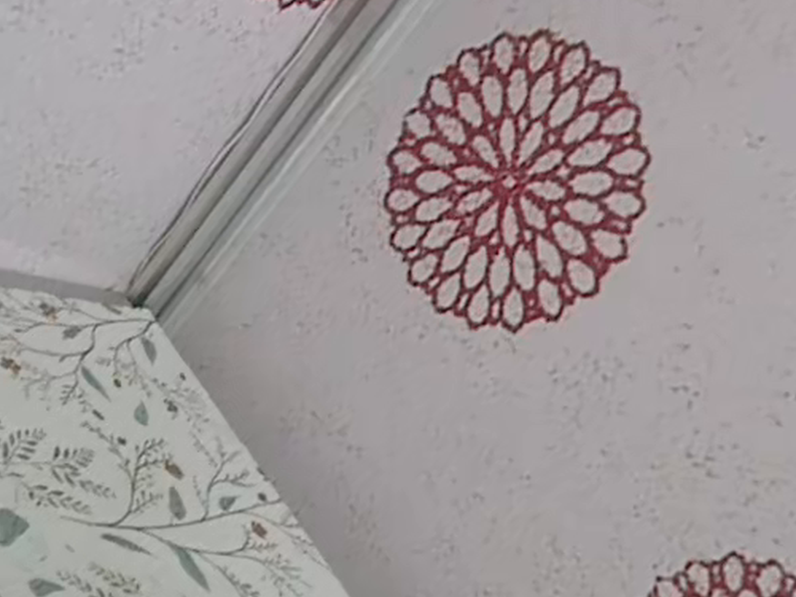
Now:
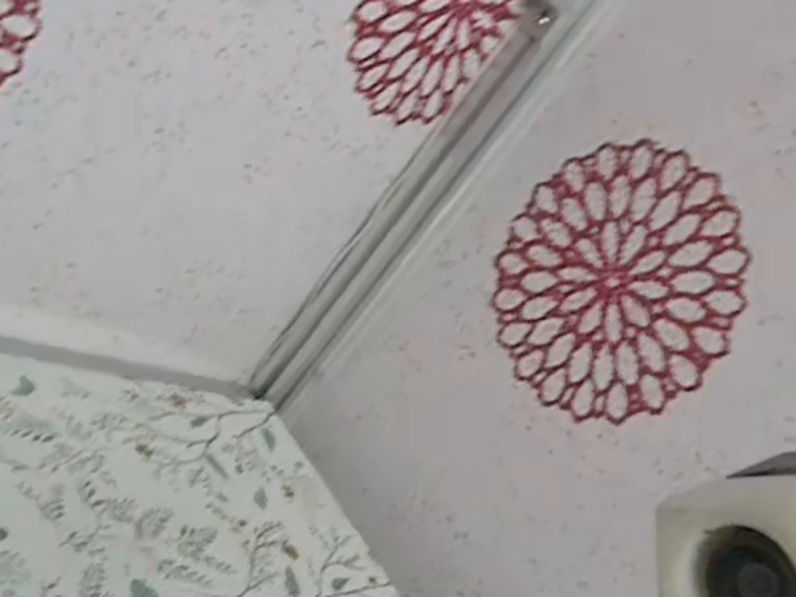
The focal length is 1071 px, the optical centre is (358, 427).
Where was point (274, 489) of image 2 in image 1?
[156, 404]
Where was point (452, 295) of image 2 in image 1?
[342, 195]
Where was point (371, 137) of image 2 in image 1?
[254, 21]
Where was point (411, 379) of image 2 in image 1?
[298, 286]
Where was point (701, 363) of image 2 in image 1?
[599, 268]
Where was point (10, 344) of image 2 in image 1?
out of view
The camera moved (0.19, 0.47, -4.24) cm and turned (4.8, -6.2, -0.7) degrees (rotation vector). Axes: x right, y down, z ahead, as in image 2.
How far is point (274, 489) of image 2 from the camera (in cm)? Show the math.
Match in image 1: (156, 404)
Lens distortion: small
Without the rotation = (156, 404) rotated by (-4.8, 6.2, 0.7) degrees = (274, 492)
Shift in y = 492 - 489 = 3 px, too small to triangulate
Estimated depth ~ 83.7 cm
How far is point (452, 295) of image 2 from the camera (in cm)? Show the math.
Match in image 1: (342, 195)
Lens distortion: small, but non-square pixels can throw off triangulation
Estimated depth ~ 91.3 cm
